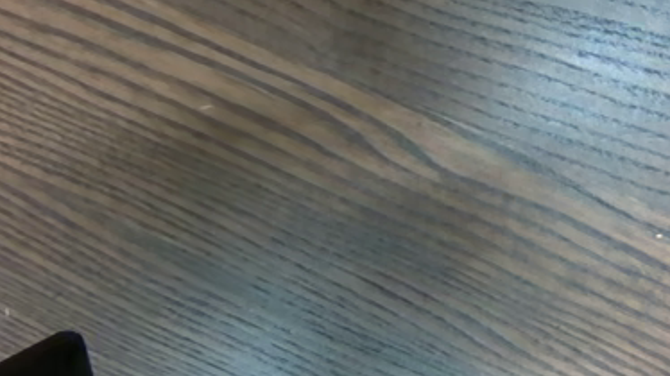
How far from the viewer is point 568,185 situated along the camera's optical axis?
0.566ft

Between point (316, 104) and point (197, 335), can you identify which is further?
point (197, 335)

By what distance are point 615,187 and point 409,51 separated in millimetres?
75

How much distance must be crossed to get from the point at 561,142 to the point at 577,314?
55 mm

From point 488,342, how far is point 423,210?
0.05 m

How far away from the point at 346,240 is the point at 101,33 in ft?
0.33

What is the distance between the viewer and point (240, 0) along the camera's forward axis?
177 millimetres

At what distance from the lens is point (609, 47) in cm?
16.2

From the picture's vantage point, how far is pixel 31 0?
0.616 feet

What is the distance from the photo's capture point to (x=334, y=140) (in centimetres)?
18.1

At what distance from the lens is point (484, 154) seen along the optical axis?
0.17m

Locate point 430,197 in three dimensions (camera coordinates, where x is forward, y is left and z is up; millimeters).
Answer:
(180, -30, -3)

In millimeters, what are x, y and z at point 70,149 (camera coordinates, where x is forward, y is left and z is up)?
(196, 85, 13)

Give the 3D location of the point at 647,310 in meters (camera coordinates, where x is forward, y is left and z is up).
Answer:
(0.176, -0.098, -0.039)

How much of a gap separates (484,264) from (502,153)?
0.04m

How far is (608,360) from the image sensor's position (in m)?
0.18

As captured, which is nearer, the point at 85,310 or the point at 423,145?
the point at 423,145

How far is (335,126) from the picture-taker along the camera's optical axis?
0.18 meters

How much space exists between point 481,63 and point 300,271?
0.09 meters

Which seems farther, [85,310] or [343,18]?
[85,310]

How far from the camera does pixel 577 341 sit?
182 millimetres
